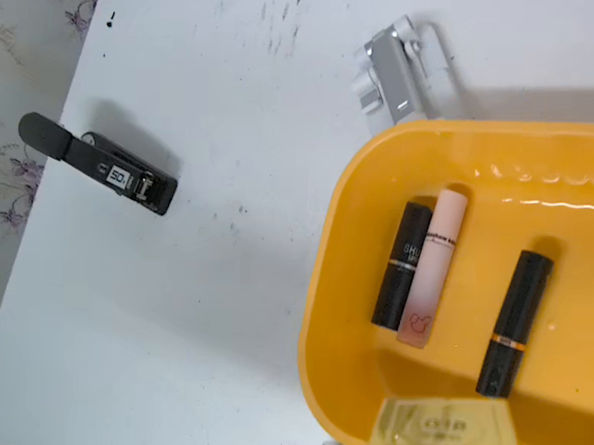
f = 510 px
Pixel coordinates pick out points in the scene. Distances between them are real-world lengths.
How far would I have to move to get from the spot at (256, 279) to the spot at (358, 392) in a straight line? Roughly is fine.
14 cm
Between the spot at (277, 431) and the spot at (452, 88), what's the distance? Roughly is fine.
25 cm
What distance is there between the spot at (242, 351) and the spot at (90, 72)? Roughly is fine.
36 cm
